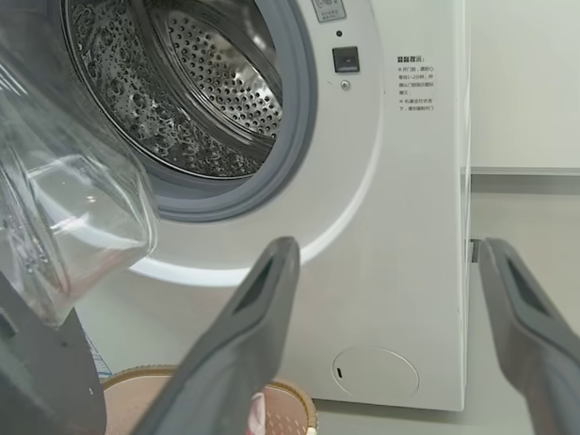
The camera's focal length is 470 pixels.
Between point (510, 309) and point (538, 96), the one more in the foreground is point (510, 309).
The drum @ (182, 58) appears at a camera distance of 79.4 cm.
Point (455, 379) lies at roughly 50.5 cm from the camera.
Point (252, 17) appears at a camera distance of 70.7 cm.
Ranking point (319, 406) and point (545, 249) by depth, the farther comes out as point (545, 249).
